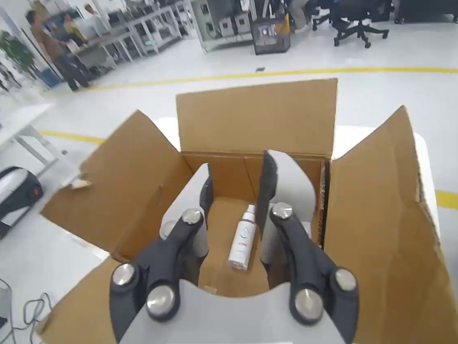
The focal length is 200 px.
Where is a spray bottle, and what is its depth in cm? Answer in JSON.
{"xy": [243, 238], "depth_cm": 38.6}
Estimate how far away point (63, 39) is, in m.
3.694
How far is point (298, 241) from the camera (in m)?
0.075
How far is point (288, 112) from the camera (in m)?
0.321
